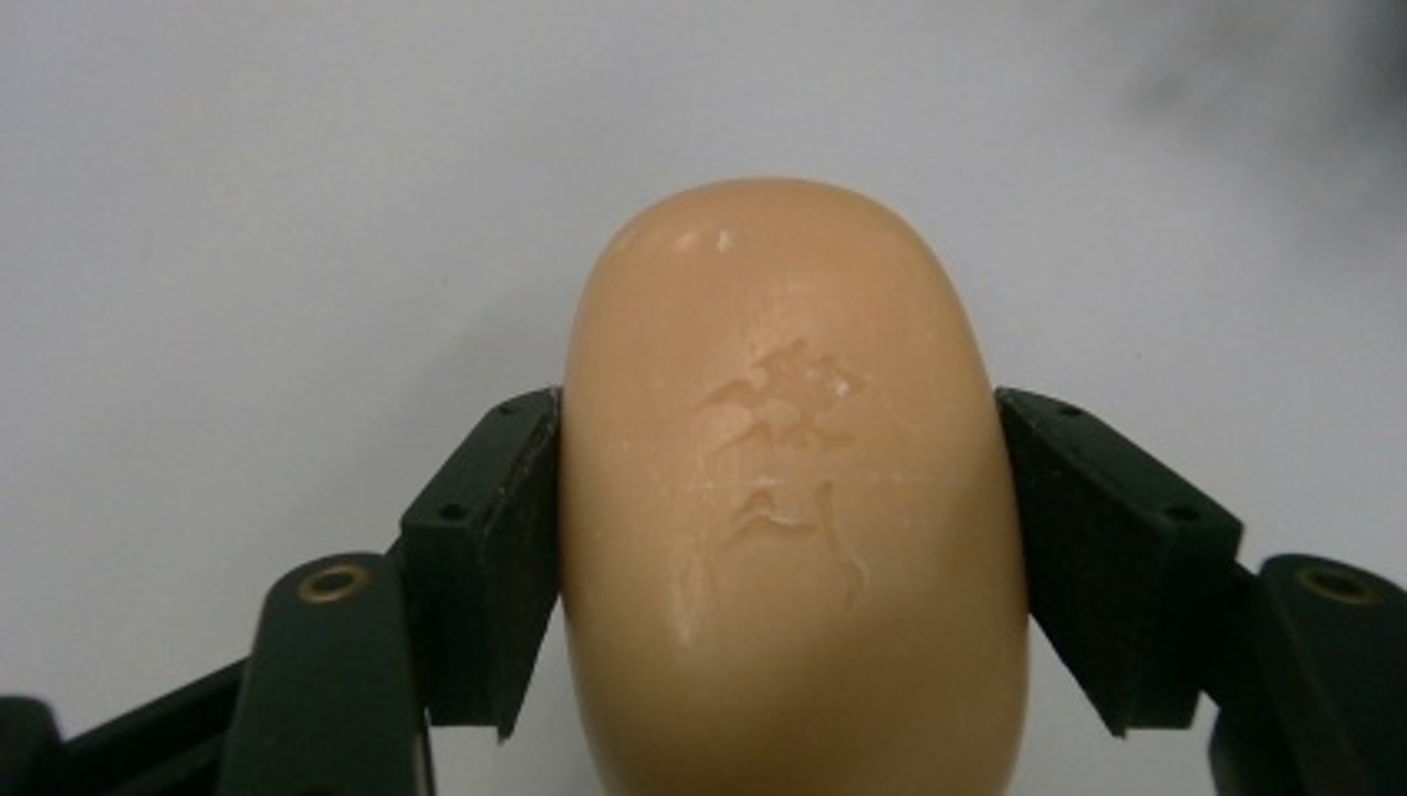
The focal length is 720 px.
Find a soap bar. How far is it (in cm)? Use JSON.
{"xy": [794, 588], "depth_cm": 7.4}
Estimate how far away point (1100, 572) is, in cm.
7.4
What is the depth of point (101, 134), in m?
0.199
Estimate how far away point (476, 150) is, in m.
0.196
